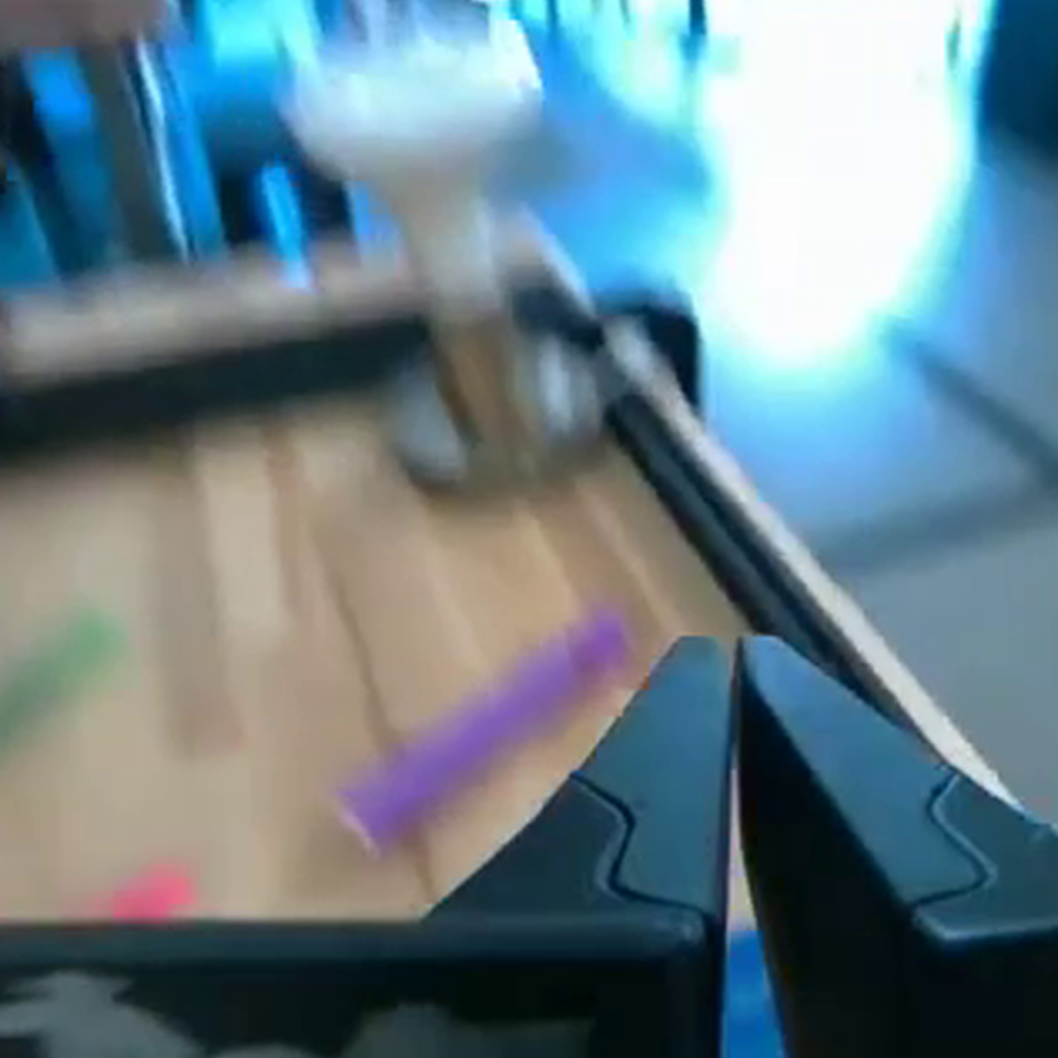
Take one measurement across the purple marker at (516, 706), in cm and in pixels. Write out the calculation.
Real span ≈ 11.5 cm
Endpoints: (353, 826), (624, 629)
Span in pixels = sqrt((624 - 353)^2 + (826 - 629)^2) = 335 px
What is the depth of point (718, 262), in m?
2.627
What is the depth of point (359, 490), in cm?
49.2
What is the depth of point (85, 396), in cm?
53.2
